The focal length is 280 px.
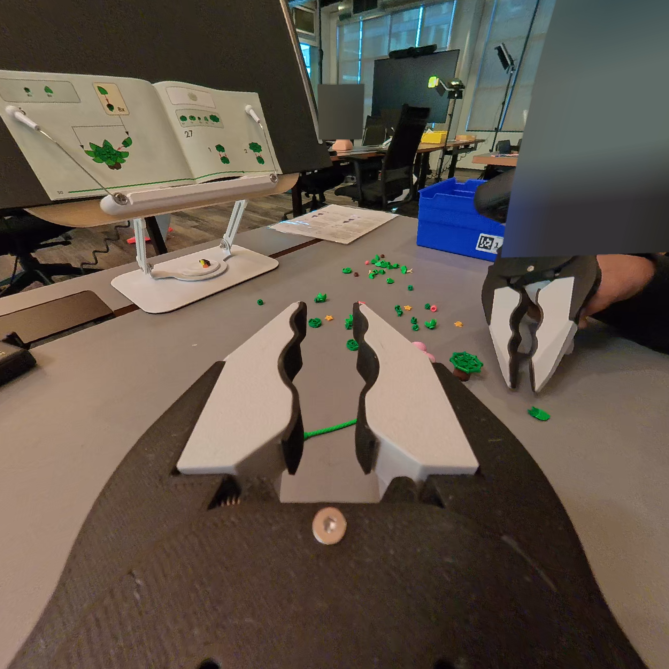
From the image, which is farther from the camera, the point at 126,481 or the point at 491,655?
the point at 126,481

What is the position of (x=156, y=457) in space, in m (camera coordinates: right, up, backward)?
(-0.041, -0.029, -0.065)

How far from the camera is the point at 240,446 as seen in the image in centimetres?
6.8

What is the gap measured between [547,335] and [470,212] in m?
0.329

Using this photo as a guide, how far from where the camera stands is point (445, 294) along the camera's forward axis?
0.416 m

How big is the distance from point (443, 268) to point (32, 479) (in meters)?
0.545

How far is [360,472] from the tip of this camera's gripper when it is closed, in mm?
126

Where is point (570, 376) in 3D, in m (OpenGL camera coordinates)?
(0.236, -0.042, -0.281)

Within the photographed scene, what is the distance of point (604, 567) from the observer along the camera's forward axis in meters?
0.160

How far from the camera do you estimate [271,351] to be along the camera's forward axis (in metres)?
0.100

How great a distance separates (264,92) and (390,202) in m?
2.129

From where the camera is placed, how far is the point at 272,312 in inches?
14.74

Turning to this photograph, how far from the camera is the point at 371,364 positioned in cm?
10.0

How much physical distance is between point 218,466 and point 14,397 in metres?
0.328

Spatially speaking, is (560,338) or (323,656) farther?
(560,338)

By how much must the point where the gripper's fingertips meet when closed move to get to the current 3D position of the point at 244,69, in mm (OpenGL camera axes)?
(-118, 333, -215)

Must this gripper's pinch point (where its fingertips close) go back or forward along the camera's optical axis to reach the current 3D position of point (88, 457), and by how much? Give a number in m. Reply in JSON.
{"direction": "forward", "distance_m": 0.057}

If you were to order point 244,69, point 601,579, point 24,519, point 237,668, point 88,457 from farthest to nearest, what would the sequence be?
point 244,69 > point 88,457 > point 24,519 > point 601,579 > point 237,668

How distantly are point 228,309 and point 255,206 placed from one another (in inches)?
149.20

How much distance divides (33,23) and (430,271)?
1.683ft

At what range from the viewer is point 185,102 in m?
0.319

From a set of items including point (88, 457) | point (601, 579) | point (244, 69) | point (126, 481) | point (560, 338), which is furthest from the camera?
point (244, 69)

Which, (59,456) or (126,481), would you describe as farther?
(59,456)

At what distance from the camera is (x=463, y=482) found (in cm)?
6.1

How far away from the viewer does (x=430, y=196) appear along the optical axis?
57.2 cm

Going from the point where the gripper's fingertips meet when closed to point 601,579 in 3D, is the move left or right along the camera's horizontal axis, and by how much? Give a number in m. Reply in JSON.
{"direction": "right", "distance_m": 0.149}

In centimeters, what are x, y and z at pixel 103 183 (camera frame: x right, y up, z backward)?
(-22.9, 15.0, -27.8)
